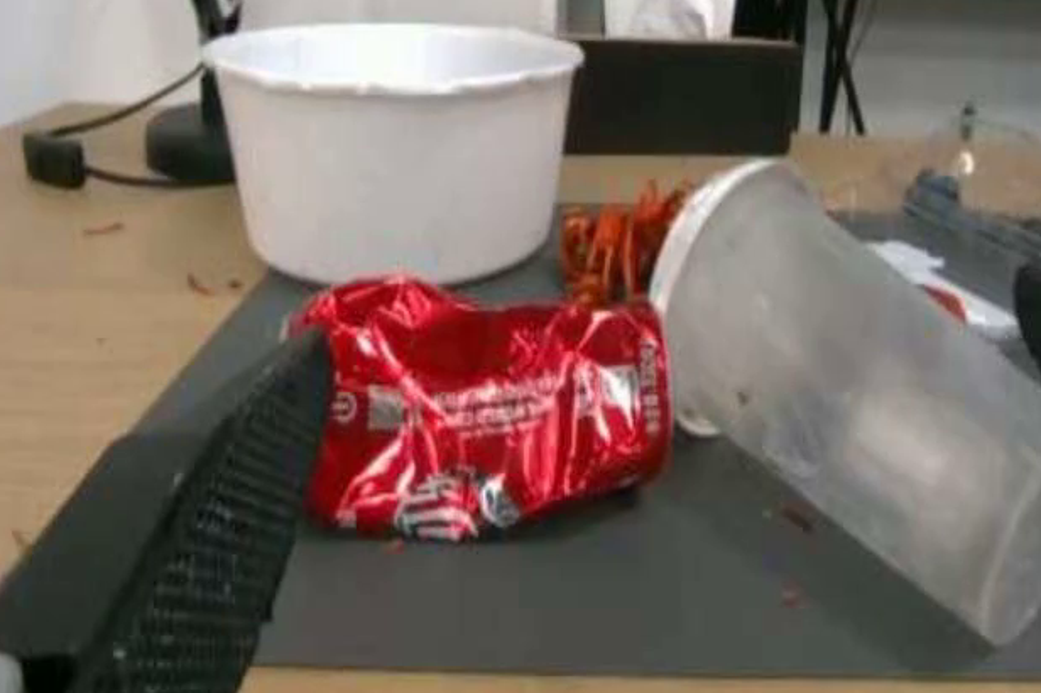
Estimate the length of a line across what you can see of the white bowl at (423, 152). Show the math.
Actual size ~ 17.9 cm
Endpoints: (234, 152), (560, 152)
Size in pixels = 560 - 234 = 326 px
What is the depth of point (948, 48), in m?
2.735
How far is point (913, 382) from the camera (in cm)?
24.8
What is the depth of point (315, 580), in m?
0.257
